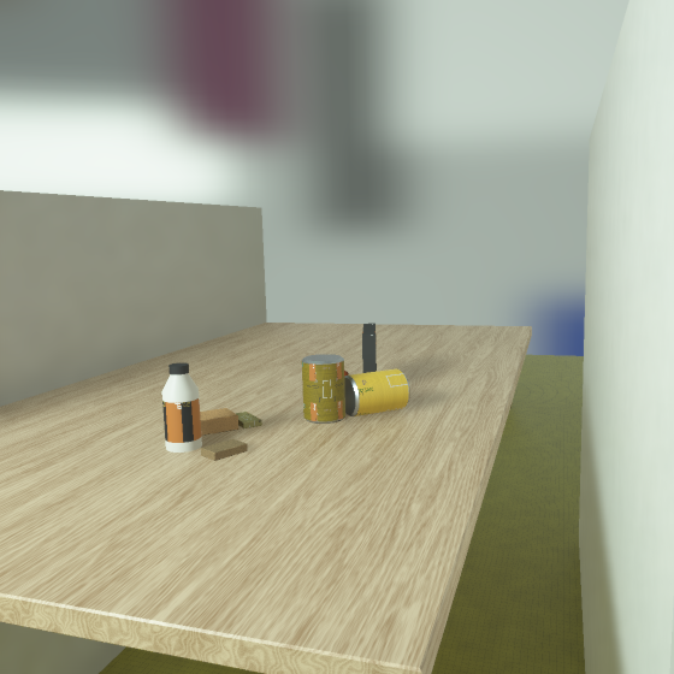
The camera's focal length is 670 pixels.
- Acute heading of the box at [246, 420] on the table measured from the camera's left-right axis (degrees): 60 degrees
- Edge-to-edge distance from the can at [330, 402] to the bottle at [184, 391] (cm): 19 cm
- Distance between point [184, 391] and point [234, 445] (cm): 11 cm
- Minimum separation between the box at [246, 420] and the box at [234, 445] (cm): 10 cm
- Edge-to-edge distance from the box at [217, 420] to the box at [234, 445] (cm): 8 cm
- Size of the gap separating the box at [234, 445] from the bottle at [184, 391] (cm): 3 cm
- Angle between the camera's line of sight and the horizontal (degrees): 9 degrees
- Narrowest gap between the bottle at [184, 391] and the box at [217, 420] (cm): 3 cm
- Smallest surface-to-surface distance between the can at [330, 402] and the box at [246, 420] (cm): 8 cm
